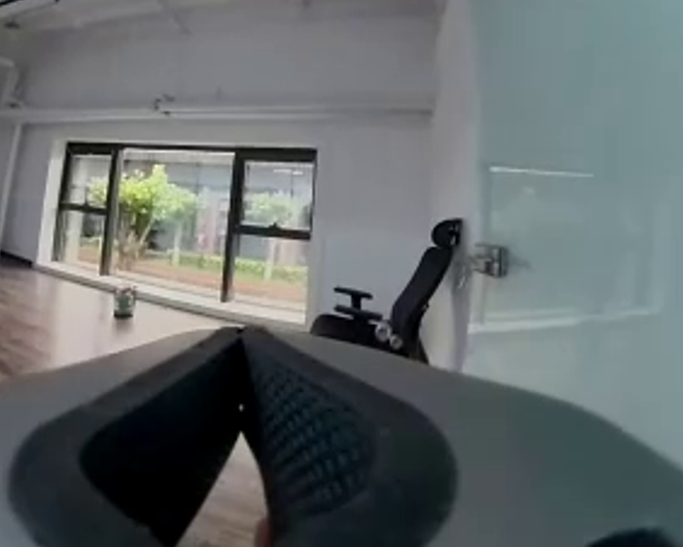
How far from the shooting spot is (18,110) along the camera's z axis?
310.6 cm

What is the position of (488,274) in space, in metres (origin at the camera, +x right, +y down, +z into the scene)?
(0.394, 0.015, 1.029)

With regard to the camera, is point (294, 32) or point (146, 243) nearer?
point (294, 32)

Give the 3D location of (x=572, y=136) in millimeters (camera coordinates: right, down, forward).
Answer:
(445, -220, 636)

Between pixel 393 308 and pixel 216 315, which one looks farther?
pixel 216 315

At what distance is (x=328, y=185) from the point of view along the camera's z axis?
11.383 ft

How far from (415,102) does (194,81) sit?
2298 mm

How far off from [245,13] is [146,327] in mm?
3369

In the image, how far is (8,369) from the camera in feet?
5.443

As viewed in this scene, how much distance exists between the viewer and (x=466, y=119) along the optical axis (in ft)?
6.360

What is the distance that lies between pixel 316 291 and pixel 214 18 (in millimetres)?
3147

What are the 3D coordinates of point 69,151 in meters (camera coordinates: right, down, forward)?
(-3.742, -1.501, 3.910)

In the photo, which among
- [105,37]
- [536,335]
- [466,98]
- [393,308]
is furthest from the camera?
[105,37]

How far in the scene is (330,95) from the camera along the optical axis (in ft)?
10.404

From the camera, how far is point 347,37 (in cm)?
307.5

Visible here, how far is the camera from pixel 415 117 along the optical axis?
324.4 centimetres

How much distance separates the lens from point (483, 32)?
956 millimetres

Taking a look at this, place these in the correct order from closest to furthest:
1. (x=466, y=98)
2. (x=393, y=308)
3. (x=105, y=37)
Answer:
(x=466, y=98), (x=393, y=308), (x=105, y=37)

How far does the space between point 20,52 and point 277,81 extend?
426.5cm

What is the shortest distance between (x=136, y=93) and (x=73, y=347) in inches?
113.54

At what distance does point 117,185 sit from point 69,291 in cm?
150.3

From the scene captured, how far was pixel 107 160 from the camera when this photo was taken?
12.809 feet
